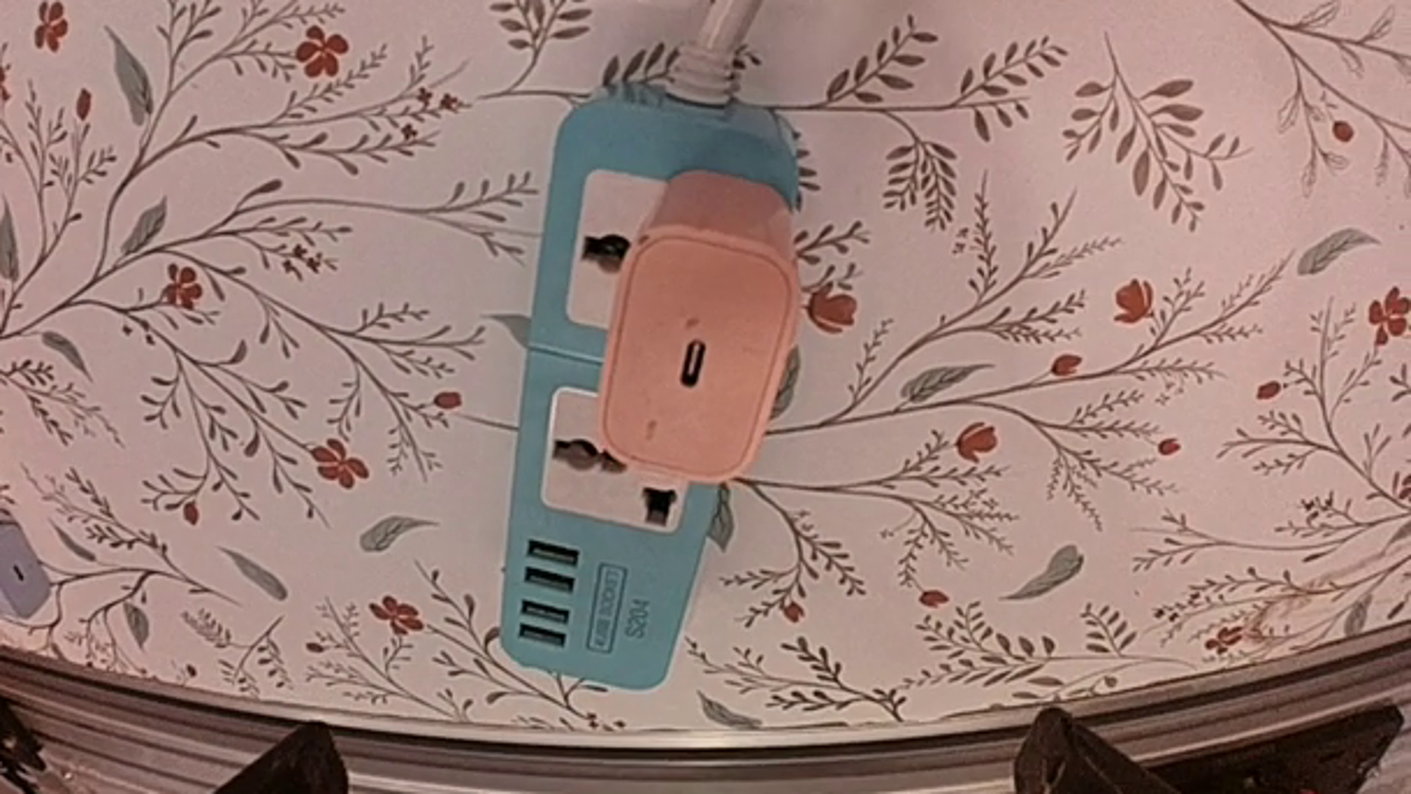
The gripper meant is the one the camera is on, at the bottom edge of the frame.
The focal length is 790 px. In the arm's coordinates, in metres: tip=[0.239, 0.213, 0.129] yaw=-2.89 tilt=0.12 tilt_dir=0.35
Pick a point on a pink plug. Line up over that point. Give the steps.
Pink plug: at (702, 349)
Where the gripper would land: (733, 368)
Gap right in the picture ≈ -0.002 m
Gap up in the picture ≈ 0.038 m
Picture right, in the arm's axes = (cos(yaw), sin(yaw)) = (cos(-2.89), sin(-2.89)) = (-0.969, -0.249)
Picture up, in the arm's axes = (-sin(yaw), cos(yaw)) = (0.249, -0.969)
Move = gap right · picture right + gap up · picture up = -0.002 · (-0.969, -0.249) + 0.038 · (0.249, -0.969) = (0.011, -0.036) m
Target = tip + move = (0.239, 0.213) + (0.011, -0.036) = (0.250, 0.177) m
Distance to move = √(0.011² + (-0.036)²) = 0.038 m
Lined up before moving (within 0.02 m)? 0.038 ≥ 0.02, so no
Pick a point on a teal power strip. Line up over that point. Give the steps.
Teal power strip: at (618, 590)
Where the gripper would land: (733, 368)
Gap right in the picture ≈ -0.027 m
Gap up in the picture ≈ -0.050 m
Picture right, in the arm's axes = (cos(yaw), sin(yaw)) = (cos(-2.89), sin(-2.89)) = (-0.969, -0.249)
Picture up, in the arm's axes = (-sin(yaw), cos(yaw)) = (0.249, -0.969)
Move = gap right · picture right + gap up · picture up = -0.027 · (-0.969, -0.249) + (-0.050) · (0.249, -0.969) = (0.014, 0.055) m
Target = tip + move = (0.239, 0.213) + (0.014, 0.055) = (0.253, 0.268) m
Distance to move = √(0.014² + 0.055²) = 0.057 m
Lined up before moving (within 0.02 m)? 0.057 ≥ 0.02, so no
